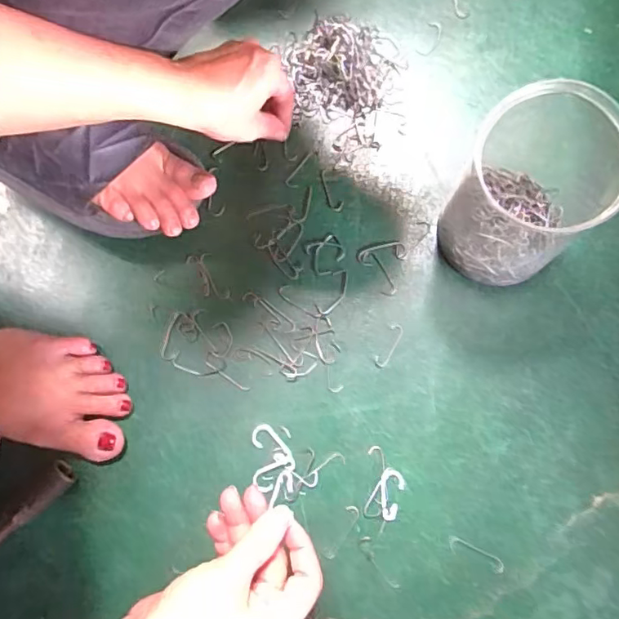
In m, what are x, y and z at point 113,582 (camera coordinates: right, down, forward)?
(-0.145, 0.202, 0.402)

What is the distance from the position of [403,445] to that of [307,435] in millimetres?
76

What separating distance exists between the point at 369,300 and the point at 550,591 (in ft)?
0.845

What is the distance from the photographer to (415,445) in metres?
0.427

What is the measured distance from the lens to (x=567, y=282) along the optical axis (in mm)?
454

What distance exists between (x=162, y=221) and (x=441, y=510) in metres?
0.317

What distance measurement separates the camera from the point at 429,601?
1.322ft

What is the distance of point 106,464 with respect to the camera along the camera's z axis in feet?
1.417

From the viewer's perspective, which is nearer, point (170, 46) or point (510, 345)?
point (170, 46)

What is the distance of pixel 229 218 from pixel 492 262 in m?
0.225

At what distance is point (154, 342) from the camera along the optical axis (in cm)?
45.6

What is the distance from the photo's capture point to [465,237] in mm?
438

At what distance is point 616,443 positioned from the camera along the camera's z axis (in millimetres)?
426

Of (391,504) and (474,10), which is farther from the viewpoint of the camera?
(474,10)

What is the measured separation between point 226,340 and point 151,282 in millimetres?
84

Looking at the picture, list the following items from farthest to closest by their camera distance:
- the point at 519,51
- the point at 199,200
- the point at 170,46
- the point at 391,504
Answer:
the point at 519,51
the point at 199,200
the point at 391,504
the point at 170,46

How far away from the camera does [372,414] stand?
1.427ft

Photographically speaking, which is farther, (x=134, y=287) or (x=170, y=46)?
(x=134, y=287)

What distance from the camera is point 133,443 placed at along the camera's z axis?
435 mm

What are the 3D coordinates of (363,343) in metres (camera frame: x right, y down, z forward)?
(0.045, 0.028, 0.450)

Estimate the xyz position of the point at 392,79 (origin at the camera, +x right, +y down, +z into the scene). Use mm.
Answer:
(78, -217, 511)

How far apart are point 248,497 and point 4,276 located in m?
0.297

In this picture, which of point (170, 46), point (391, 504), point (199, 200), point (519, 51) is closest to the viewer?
point (170, 46)
